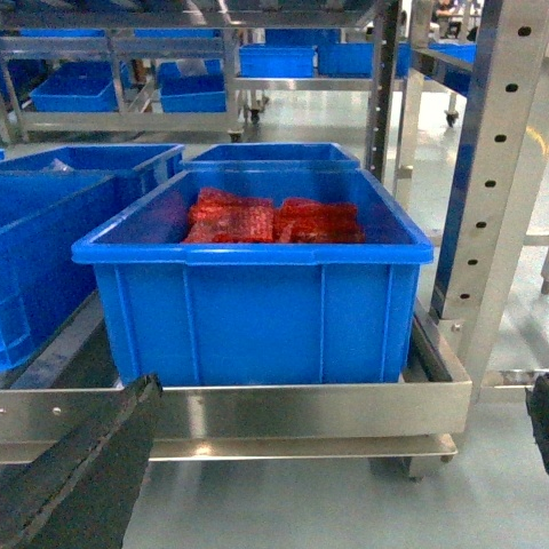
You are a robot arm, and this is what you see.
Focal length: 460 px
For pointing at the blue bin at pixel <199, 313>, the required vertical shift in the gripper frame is down.
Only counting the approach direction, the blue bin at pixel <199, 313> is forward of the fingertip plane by 0.31 metres.
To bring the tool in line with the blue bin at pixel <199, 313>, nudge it left.
